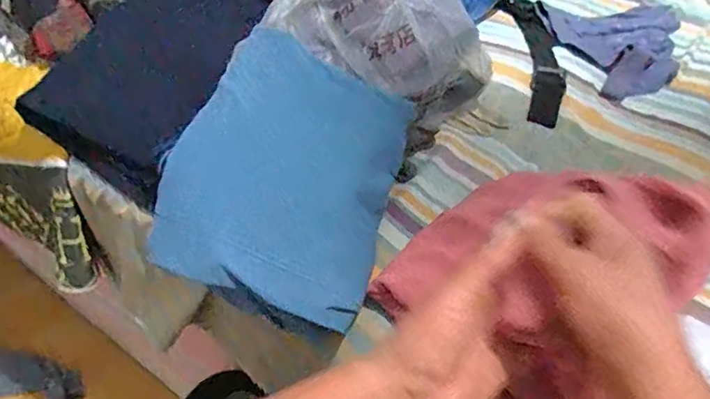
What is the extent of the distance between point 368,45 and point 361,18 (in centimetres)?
3.0

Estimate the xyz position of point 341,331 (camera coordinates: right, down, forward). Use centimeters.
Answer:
(-1.1, 10.9, 45.5)

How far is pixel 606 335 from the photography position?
0.988 feet

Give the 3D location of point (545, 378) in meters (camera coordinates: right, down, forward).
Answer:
(0.129, 0.121, 0.374)

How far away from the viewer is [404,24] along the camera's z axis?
604 mm

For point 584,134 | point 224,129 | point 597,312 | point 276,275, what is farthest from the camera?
point 584,134

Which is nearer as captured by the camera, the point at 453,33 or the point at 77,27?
the point at 453,33

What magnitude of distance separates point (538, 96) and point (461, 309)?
51.9 cm

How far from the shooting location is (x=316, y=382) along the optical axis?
338 mm

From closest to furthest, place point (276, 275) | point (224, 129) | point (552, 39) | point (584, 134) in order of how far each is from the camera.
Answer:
point (276, 275) < point (224, 129) < point (584, 134) < point (552, 39)

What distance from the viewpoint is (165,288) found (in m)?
0.708

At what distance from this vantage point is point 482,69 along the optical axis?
0.692 meters

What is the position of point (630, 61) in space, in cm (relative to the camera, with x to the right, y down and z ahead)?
(40.6, -20.3, 81.4)

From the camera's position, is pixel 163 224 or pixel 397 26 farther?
pixel 397 26

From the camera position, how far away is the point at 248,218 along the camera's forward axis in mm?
489

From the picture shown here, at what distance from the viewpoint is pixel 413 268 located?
1.552ft

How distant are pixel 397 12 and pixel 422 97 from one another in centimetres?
9.6

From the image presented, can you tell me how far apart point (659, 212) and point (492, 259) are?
17.3cm

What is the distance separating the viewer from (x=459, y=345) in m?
0.326

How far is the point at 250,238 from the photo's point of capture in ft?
1.574

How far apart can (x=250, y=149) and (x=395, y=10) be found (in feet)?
0.747

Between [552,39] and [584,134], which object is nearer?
[584,134]

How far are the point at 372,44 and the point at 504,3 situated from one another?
483 millimetres
